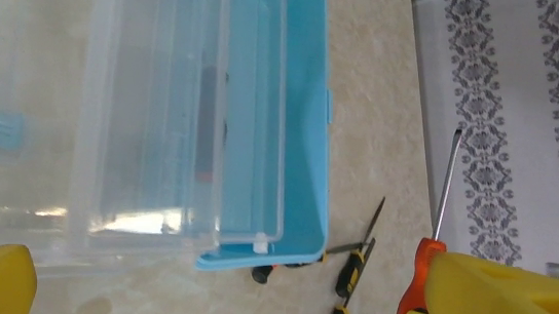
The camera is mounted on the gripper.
Input: From the camera's view, which side of the gripper, right or left, is opposite the side the black-orange screwdriver at (409, 304) is on?
1: right
2: left
Output: 2
Input: If the two vertical halves of the frame changed places, would the black-orange screwdriver at (409, 304) be found to the left of the centre line?
1: yes
2: no
Output: 1
